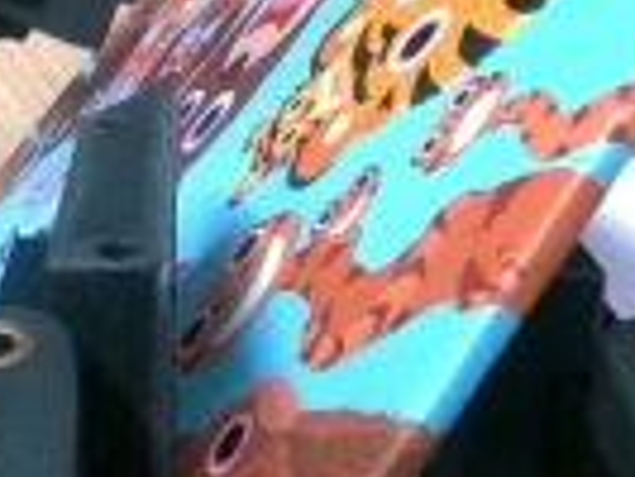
<question>The cover located at (503, 50) to point (288, 207), how far, in centimeters? Round it.</question>
<answer>Somewhere around 3 cm.</answer>
<question>Tell me the distance from the camera to point (303, 259). Use centimeters. Round it.</question>
<answer>I'd say 10 cm.</answer>
<question>Say whether point (288, 207) sits closer to the lens than point (370, 2) does. Write 1 for yes and 0 for no.</question>
<answer>1</answer>
<question>depth check: the cover located at (503, 50) beyond point (241, 83)? Write 1 for yes and 0 for no.</question>
<answer>0</answer>
<question>Estimate the distance that separates point (370, 2) and point (207, 21). Use centimeters. Round it.</question>
<answer>Just about 9 cm.</answer>
<question>what depth is point (432, 197) at
Use centimeters. Round it.</question>
<answer>9 cm, roughly.</answer>
